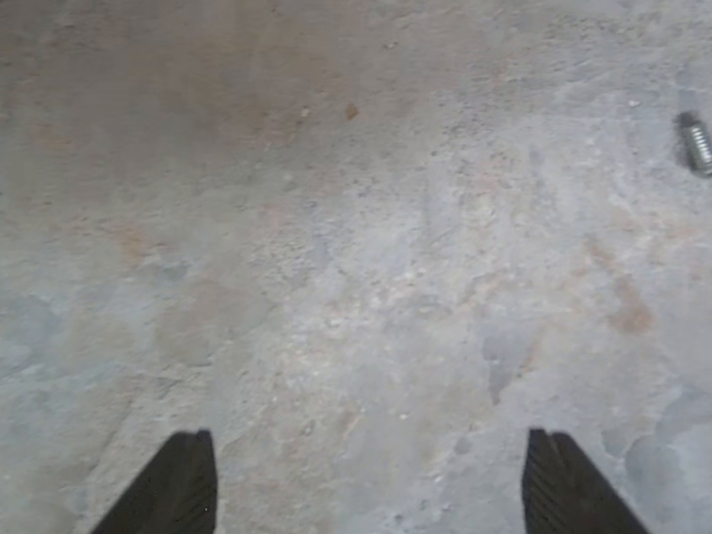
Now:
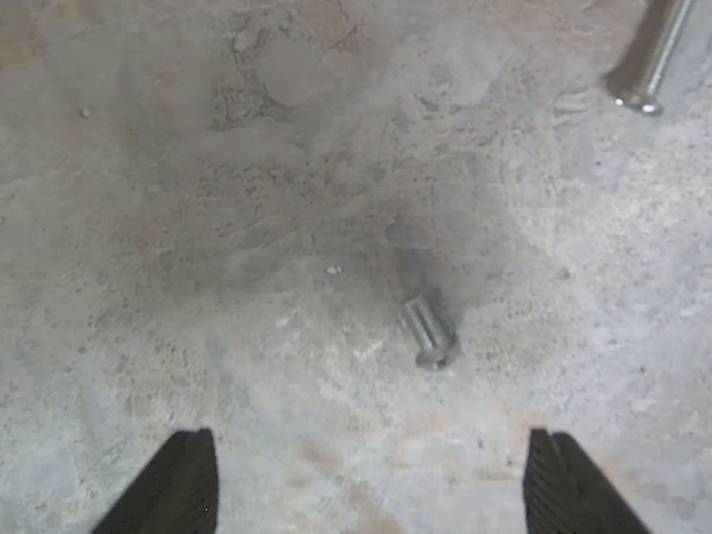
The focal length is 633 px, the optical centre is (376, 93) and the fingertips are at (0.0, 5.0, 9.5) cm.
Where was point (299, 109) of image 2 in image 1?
out of view
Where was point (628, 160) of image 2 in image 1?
out of view
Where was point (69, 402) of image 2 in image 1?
[415, 196]
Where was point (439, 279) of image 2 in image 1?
[708, 116]
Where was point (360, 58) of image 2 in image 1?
out of view
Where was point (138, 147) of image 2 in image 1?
out of view
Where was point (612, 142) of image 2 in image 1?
out of view
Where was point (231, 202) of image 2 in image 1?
[567, 44]
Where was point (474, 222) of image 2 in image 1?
out of view
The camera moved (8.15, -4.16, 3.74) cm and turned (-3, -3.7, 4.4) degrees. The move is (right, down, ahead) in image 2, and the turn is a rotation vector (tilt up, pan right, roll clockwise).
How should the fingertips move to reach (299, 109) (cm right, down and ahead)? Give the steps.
In image 1: out of view, so can't triangulate
Depth by eye ~ 10.9 cm
Right of the camera = (x - centre x) * depth / focal length = (299 - 376) * 10.9 / 633 = -1.3 cm
Down from the camera = (y - centre y) * depth / focal length = (109 - 93) * 10.9 / 633 = 0.3 cm
From the fingertips = (right, down, depth) - fingertips = (-1.3, 0.3, 10.9) - (0.0, 5.0, 9.5) = (-1.3, -4.7, 1.4) cm
Between the fingers? no
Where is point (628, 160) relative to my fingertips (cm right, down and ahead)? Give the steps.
In image 1: out of view, so can't triangulate
Depth by eye ~ 10.9 cm
Right of the camera = (x - centre x) * depth / focal length = (628 - 376) * 10.9 / 633 = 4.3 cm
Down from the camera = (y - centre y) * depth / focal length = (160 - 93) * 10.9 / 633 = 1.2 cm
From the fingertips = (right, down, depth) - fingertips = (4.3, 1.2, 10.9) - (0.0, 5.0, 9.5) = (4.3, -3.8, 1.4) cm
Between the fingers? no
